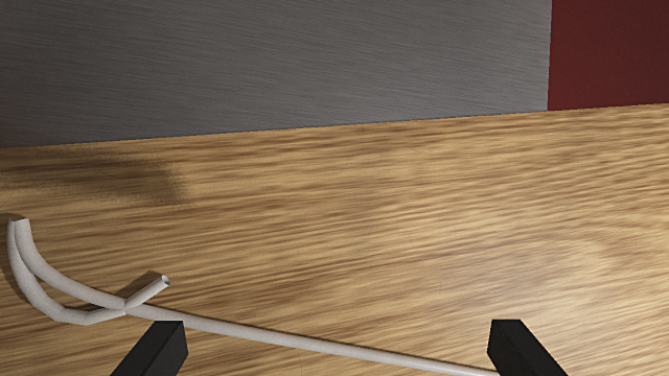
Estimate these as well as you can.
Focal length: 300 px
1. Which way must you shift to be aligned with point (x=605, y=197): left or right?
right
2. up or down, tool frame, gripper line to point (x=605, y=197), how far
up by 0.9 cm
3. What is point (x=13, y=244)'s position relative to the fingertips, in the tool frame?
left by 14.2 cm, then up by 1.4 cm, then forward by 3.8 cm
